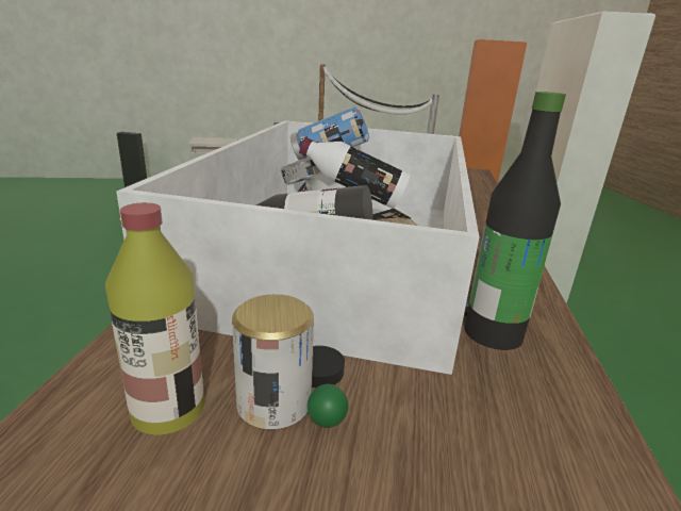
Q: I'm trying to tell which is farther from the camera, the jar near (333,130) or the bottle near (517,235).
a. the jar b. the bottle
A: a.
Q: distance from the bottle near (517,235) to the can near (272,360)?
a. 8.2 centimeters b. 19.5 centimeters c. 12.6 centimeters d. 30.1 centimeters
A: d.
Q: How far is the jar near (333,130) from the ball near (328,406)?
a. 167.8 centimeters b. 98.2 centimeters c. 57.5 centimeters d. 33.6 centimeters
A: c.
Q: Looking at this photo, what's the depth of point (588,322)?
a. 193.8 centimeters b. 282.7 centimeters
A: a.
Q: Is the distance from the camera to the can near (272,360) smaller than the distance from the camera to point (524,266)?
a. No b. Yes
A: b.
